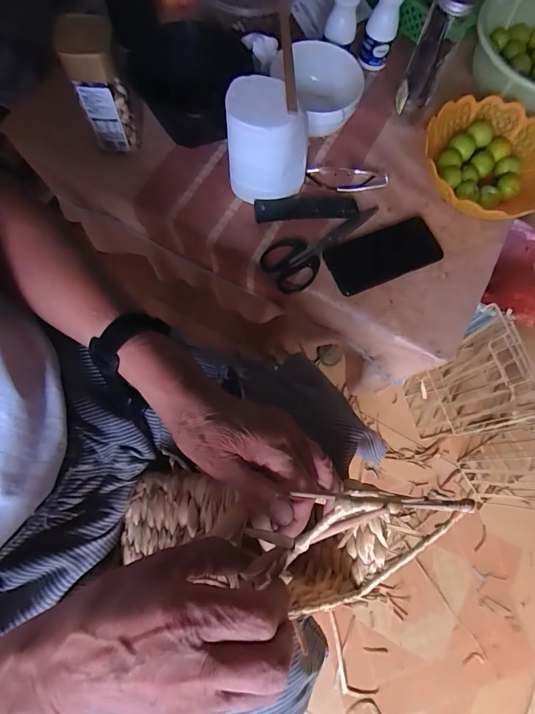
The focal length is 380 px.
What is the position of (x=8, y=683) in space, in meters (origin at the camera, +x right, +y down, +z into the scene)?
(-0.148, 0.187, 0.215)

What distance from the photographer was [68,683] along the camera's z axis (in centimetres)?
21.1

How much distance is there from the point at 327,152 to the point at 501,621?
0.995 metres

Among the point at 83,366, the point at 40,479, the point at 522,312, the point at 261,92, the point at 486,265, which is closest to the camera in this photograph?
the point at 40,479

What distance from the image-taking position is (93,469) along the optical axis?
0.400 meters

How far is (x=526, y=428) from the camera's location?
2.667 ft

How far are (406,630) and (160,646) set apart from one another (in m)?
0.799

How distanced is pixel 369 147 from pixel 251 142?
8.84 inches

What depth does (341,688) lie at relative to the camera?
2.459ft

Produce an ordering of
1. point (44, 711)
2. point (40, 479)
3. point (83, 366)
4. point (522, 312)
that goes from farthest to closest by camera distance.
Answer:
point (522, 312) > point (83, 366) > point (40, 479) > point (44, 711)

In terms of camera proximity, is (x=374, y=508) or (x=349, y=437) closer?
(x=374, y=508)

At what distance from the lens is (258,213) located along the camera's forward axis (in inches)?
21.47

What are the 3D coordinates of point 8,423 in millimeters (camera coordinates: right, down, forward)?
(-203, 53, 300)

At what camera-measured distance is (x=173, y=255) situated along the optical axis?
64.5 centimetres

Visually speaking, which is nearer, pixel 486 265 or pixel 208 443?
pixel 208 443

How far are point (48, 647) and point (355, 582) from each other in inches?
12.77

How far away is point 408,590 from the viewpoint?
31.92 inches

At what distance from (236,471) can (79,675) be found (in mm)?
143

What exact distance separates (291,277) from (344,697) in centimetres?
82.9

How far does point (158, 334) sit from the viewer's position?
34.5 centimetres

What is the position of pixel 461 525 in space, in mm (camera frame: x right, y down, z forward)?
(427, 372, 832)

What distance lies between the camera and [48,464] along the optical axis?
0.325 m

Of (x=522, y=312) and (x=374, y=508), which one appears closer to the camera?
(x=374, y=508)
